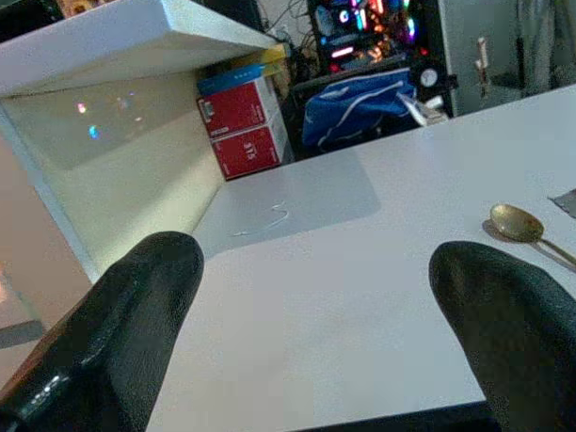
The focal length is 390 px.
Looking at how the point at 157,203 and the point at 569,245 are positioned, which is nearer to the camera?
the point at 569,245

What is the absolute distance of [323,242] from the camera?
1.598 feet

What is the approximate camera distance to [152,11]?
336 millimetres

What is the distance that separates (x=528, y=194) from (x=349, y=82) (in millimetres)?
650

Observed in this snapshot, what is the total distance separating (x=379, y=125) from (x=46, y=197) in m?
0.769

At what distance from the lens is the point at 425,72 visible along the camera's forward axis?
112.9cm

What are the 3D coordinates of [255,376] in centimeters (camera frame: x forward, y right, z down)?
(30.6, -2.6, 12.9)

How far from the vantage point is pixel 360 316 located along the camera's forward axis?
1.102 ft

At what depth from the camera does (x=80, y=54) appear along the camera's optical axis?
34.5 centimetres

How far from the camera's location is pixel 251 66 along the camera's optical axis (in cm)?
91.0

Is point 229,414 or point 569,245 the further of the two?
point 569,245

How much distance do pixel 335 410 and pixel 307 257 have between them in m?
0.221

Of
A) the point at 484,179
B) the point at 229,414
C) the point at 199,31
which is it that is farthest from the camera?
the point at 484,179

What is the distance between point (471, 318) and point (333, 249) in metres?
0.375

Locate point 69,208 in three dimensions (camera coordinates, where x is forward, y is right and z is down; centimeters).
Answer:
(40.8, -23.6, -0.8)

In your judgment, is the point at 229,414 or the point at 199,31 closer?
the point at 229,414

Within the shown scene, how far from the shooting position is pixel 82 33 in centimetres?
33.9

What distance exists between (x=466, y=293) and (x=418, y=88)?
117.4 centimetres

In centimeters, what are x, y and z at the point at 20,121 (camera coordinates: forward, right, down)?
(36.7, -26.0, -9.1)

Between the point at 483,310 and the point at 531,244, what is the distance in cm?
33.3

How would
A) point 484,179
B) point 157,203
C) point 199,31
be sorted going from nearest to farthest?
1. point 199,31
2. point 484,179
3. point 157,203

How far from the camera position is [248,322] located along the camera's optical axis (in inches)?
14.79

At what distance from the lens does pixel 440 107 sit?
3.181 ft
